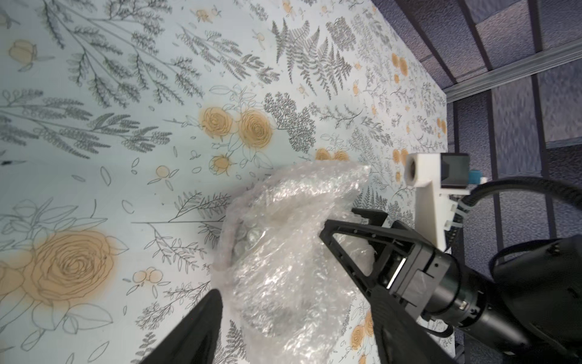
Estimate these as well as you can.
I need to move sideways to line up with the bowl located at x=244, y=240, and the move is 0.034 m to the left.
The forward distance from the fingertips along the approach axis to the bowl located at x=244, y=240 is 0.045 m.
